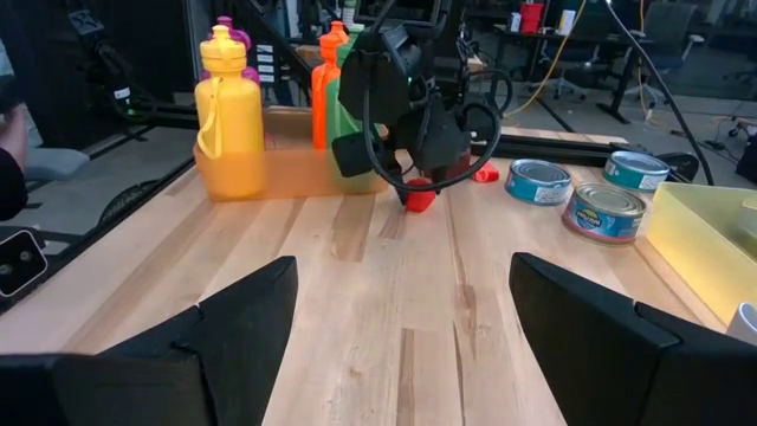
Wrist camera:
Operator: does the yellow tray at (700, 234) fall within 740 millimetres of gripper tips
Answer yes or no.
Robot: yes
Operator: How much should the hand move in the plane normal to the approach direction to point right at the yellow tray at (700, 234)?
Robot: right: 306 millimetres, down: 97 millimetres
